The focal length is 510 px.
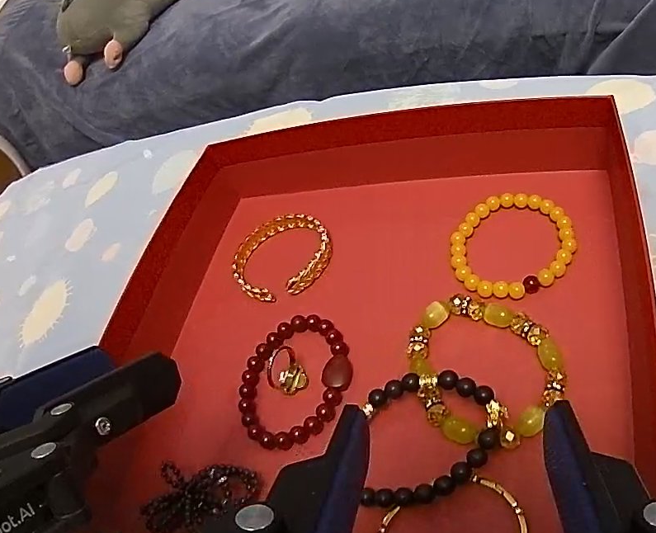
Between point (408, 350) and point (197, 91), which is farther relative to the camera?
point (197, 91)

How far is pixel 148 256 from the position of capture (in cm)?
26.8

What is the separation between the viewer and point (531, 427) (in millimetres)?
174

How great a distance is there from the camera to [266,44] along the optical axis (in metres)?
0.797

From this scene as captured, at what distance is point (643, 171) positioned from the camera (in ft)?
0.772

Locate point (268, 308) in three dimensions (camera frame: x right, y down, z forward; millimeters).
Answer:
(-32, 22, 273)

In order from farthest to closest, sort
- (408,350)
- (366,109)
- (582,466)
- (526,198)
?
(366,109) → (526,198) → (408,350) → (582,466)

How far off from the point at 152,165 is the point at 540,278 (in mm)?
360

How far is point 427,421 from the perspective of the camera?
0.196 m

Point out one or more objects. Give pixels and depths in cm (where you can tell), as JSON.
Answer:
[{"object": "thin gold bangle", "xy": [521, 521]}, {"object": "gold cuff", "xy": [282, 262], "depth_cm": 29.0}, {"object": "yellow stone bracelet", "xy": [501, 316]}, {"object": "black bead bracelet", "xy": [422, 491]}, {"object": "red tray", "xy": [642, 266], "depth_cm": 15.8}, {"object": "gold ring", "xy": [289, 376]}]

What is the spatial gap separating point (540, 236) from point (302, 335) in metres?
0.127

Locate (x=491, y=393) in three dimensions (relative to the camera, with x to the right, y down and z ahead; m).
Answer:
(0.060, 0.048, 0.181)

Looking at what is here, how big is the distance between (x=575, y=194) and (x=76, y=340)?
0.331 metres

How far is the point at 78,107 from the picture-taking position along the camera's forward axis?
39.42 inches

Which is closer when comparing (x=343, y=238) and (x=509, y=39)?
(x=343, y=238)

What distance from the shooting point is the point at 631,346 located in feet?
0.572

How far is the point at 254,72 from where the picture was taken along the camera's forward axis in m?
0.826

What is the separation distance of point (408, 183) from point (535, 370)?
139 millimetres
